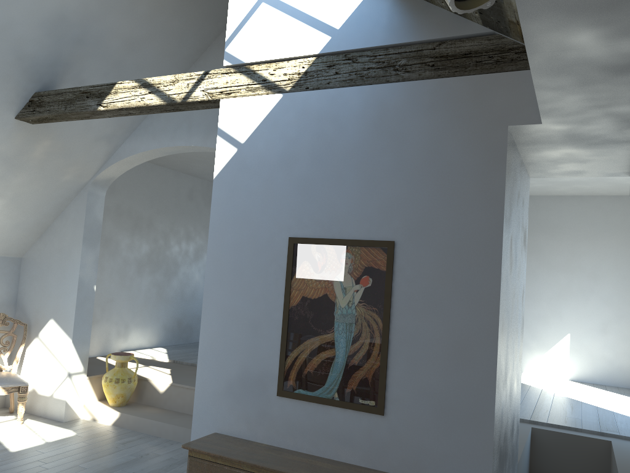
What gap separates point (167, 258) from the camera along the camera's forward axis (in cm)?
909

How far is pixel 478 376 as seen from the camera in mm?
3051

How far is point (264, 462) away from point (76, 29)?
12.8 feet

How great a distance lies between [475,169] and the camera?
3174 mm

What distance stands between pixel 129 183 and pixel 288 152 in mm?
5262

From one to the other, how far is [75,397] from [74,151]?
9.22ft

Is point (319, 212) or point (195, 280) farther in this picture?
point (195, 280)

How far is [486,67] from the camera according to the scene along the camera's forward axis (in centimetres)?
322

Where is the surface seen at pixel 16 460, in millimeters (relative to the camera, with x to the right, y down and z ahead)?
(-2673, 2011, 4892)

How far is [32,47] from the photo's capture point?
4.63 metres

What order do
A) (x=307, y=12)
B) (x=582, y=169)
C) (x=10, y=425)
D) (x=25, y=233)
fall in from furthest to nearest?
(x=25, y=233) > (x=10, y=425) > (x=582, y=169) > (x=307, y=12)

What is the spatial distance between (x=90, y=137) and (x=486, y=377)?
15.5 feet

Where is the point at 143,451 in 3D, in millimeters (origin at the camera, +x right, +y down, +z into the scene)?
(-1700, 2119, 5393)

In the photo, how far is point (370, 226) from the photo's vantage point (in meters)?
3.42

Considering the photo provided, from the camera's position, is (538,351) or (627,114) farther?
(538,351)

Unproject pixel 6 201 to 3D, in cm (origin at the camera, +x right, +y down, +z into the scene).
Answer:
(-331, -37, 585)

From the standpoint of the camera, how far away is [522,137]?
332cm

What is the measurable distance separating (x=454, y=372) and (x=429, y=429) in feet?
1.20

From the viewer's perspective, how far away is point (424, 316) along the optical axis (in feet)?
10.6

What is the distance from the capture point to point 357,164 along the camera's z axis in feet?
11.5

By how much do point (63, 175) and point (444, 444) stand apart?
4946 millimetres

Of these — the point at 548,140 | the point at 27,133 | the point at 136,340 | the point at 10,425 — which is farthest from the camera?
the point at 136,340

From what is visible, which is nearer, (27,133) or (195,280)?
(27,133)
